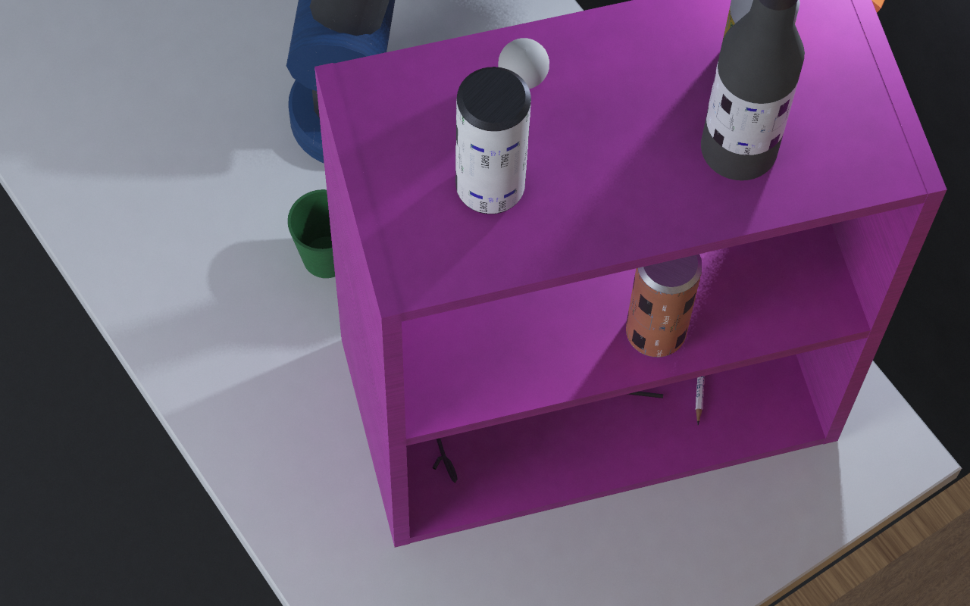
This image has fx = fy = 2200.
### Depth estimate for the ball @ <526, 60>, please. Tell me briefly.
Looks like 1.69 metres.

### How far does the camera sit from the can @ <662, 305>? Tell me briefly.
Roughly 1.80 metres.

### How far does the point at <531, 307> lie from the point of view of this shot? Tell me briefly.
Around 1.92 metres.

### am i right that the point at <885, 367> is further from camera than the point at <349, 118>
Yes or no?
yes

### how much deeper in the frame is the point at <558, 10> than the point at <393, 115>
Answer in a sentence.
Depth difference is 0.65 metres.

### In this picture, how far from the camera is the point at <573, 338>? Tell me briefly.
About 1.90 metres.

